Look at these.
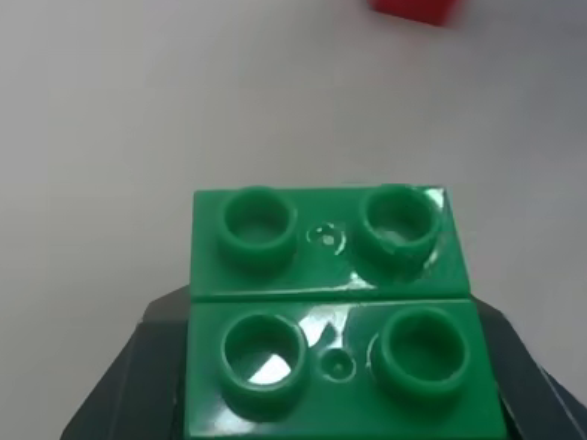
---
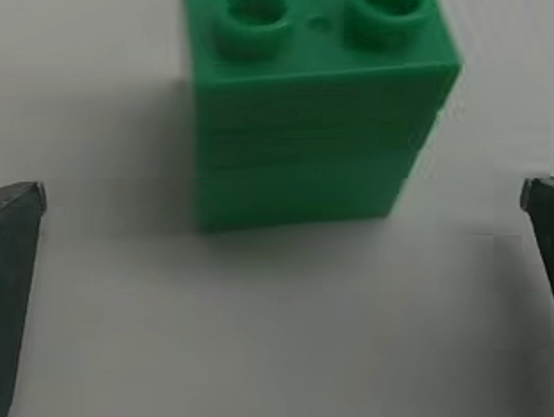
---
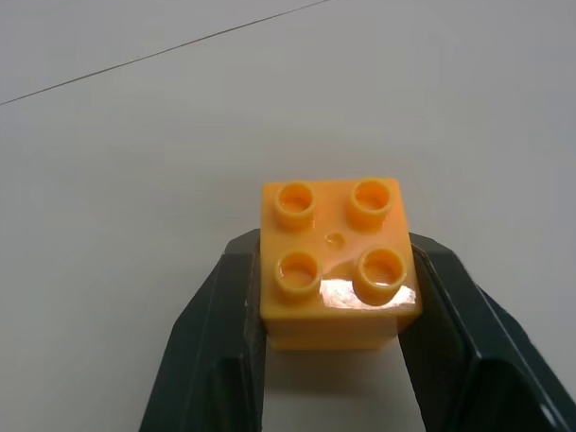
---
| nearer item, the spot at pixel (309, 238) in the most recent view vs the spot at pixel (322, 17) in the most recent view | The spot at pixel (309, 238) in the most recent view. |
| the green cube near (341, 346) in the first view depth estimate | 6.8 cm. |
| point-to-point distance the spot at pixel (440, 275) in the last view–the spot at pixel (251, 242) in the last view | 4.0 cm. |
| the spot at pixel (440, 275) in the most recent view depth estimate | 7.0 cm. |
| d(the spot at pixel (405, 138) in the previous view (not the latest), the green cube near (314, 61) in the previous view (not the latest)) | 1.9 cm. |
